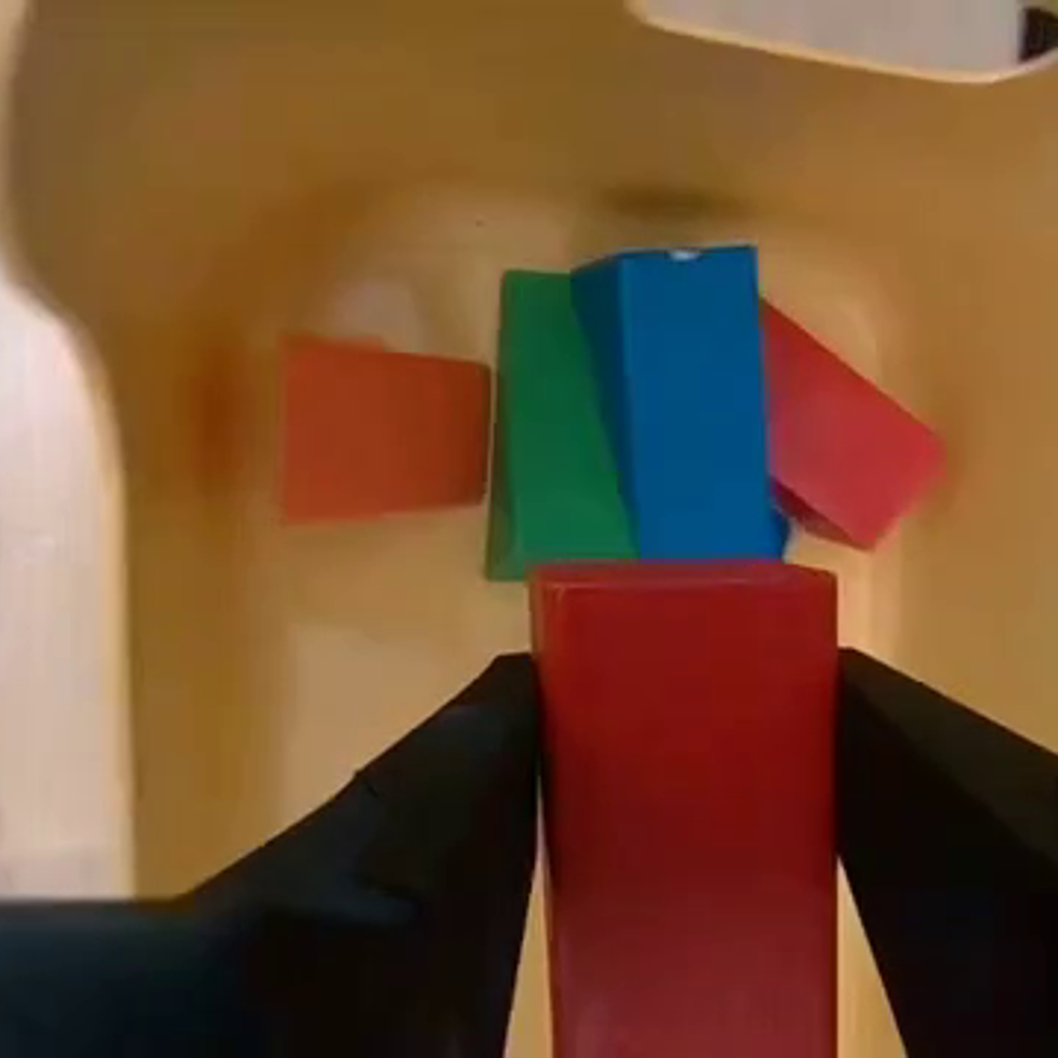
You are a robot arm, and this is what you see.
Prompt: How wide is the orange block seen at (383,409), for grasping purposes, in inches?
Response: Just about 1.2 in.

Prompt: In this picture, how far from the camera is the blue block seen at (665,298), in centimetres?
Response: I'd estimate 18.2 cm.

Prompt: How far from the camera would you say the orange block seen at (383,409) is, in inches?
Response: I'd say 7.3 in.

